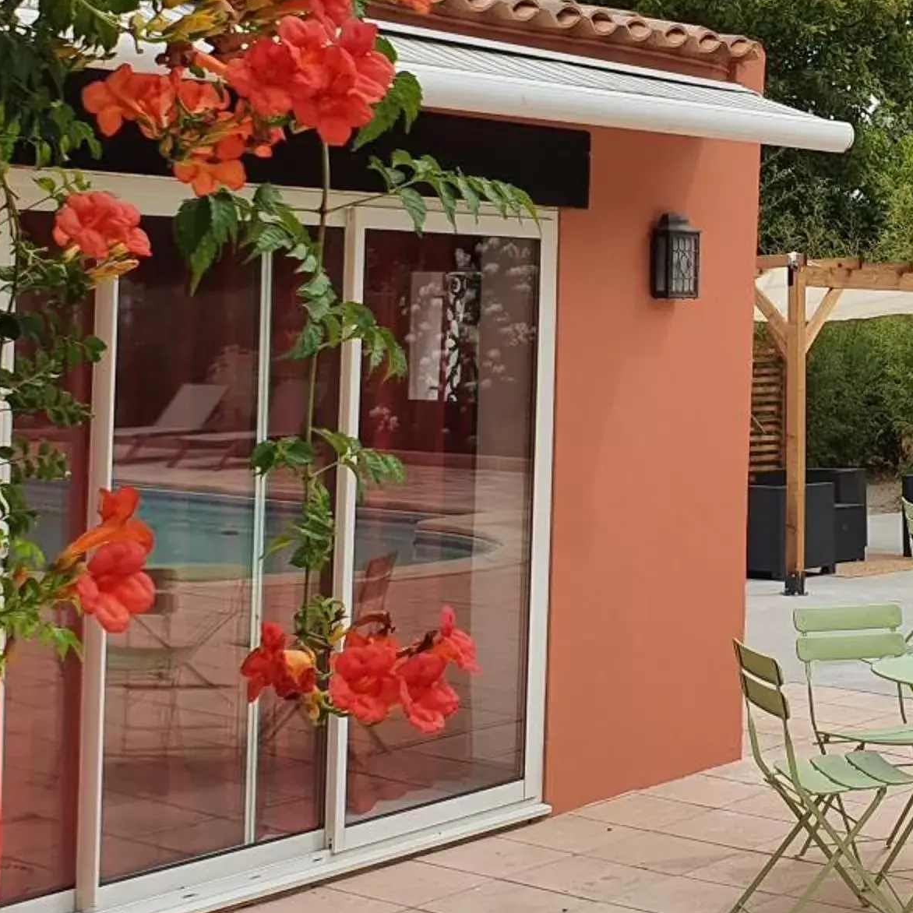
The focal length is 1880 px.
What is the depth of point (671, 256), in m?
7.707
